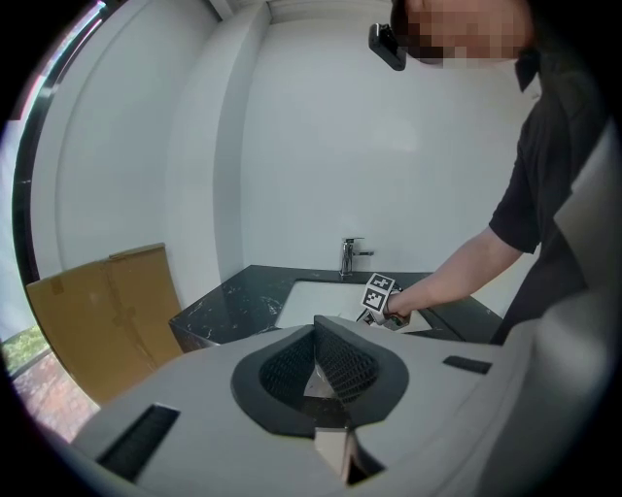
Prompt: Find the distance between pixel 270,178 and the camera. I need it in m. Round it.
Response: About 0.63 metres.

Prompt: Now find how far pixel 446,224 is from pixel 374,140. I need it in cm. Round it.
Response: About 56 centimetres.

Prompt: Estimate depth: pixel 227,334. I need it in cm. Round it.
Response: About 30 centimetres.

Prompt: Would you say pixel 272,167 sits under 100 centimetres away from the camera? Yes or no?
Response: Yes.

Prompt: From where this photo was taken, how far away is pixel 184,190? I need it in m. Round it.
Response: About 0.49 metres.

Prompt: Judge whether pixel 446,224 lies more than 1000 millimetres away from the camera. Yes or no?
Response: No.

